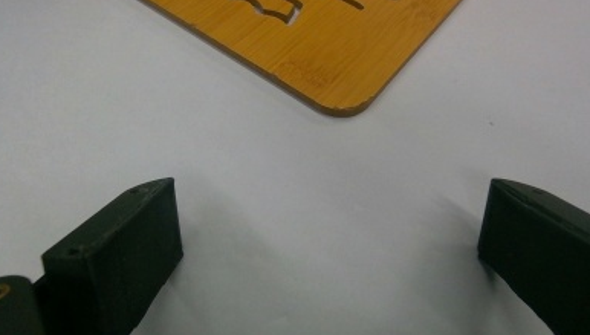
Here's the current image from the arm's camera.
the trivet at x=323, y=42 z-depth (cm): 13.3
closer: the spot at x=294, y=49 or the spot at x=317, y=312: spot at x=317, y=312
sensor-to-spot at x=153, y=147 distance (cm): 11.3
